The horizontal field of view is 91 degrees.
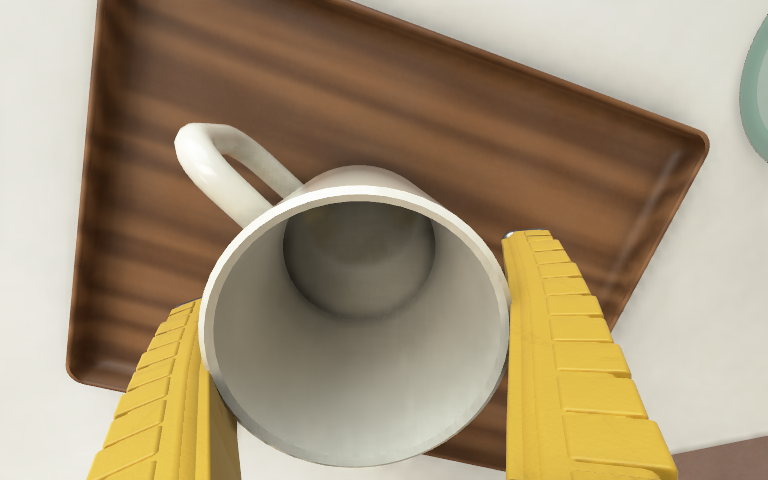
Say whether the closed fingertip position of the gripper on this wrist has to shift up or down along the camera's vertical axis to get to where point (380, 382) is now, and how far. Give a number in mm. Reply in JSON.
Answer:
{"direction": "down", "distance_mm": 35}

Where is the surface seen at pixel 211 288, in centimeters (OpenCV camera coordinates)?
(-4.6, 1.3, 10.0)

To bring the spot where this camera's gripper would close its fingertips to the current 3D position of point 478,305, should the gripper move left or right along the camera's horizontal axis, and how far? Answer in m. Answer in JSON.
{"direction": "right", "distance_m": 0.040}

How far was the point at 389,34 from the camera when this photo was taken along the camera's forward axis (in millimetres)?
173

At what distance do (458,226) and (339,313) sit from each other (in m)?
0.120

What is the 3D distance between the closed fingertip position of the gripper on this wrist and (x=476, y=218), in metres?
0.076

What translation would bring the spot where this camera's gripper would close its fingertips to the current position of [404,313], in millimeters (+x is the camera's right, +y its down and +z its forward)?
(18, 16, 30)

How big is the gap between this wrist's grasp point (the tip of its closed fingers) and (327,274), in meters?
0.037

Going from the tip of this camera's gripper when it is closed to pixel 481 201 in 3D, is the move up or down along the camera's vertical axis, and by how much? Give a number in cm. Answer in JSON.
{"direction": "up", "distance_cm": 4.3}

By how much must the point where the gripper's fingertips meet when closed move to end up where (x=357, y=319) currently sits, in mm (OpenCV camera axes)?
(-7, 20, 38)

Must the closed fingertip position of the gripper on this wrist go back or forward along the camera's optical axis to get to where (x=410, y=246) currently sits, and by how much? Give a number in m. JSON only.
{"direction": "forward", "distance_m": 0.029}

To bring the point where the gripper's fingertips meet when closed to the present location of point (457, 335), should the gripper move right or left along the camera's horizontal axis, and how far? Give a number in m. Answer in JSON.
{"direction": "right", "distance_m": 0.036}

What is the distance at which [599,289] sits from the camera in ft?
0.719

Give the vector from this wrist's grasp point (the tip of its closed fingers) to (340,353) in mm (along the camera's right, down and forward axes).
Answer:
(-12, 29, 5)

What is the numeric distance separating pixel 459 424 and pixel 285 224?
117 millimetres

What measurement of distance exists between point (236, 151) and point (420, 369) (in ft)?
0.366

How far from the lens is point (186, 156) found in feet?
0.345

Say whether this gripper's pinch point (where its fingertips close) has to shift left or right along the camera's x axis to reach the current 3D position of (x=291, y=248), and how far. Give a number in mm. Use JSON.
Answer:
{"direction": "left", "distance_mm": 39}

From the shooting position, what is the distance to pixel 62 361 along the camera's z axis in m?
0.219

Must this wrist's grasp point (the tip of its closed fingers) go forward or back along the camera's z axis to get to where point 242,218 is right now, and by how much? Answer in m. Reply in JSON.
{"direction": "back", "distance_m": 0.058}
